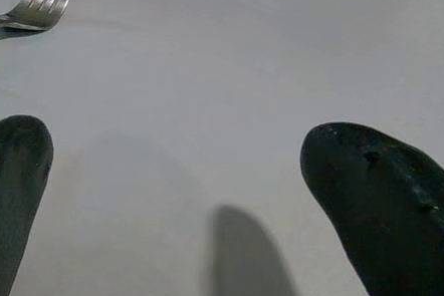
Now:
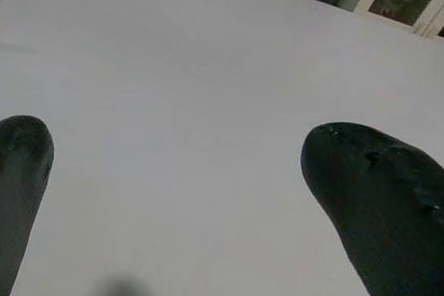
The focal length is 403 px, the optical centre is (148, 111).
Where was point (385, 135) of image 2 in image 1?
on the gripper
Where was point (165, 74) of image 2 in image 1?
[258, 40]
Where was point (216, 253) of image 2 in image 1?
hidden
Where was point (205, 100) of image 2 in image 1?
[308, 64]
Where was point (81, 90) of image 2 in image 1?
[171, 56]
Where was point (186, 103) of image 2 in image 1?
[287, 68]
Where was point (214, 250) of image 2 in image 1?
hidden
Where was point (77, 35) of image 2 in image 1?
[158, 6]
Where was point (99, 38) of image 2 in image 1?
[181, 8]
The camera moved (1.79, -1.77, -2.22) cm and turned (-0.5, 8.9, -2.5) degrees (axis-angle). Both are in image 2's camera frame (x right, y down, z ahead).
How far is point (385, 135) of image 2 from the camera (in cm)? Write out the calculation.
Same point in image 1: it moves with the camera, so can't triangulate
Depth by eye ≈ 8.5 cm
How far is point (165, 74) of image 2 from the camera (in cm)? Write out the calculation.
Same point in image 1: (258, 40)
Lens distortion: small
Corrected for the turn = (258, 40) rotated by (0.5, -8.9, 2.5) degrees = (196, 42)
Disparity in y = 42 - 74 = -32 px
Pixels from centre = 42 - 111 = -69 px
Depth = (focal length × move down - pixels from centre × move ahead) / disparity = (403 × (-1.77) - (-69) × (-2.22)) / (-32) = (-713.31 - 153.18) / (-32) = -866.49 / (-32) = 27.1 cm
